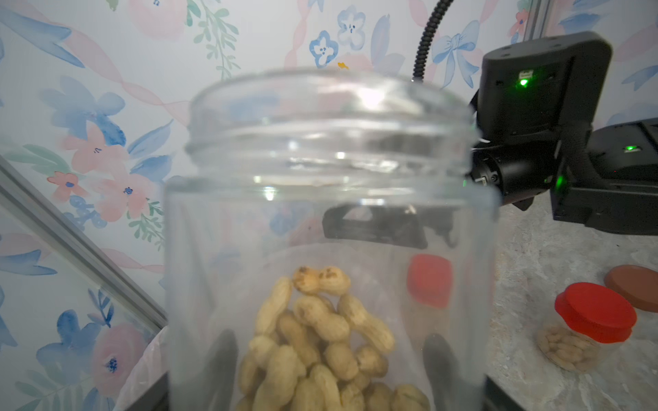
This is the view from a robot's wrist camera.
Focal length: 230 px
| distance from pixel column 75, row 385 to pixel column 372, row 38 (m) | 0.821 |
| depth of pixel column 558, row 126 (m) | 0.169 |
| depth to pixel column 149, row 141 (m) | 0.450 |
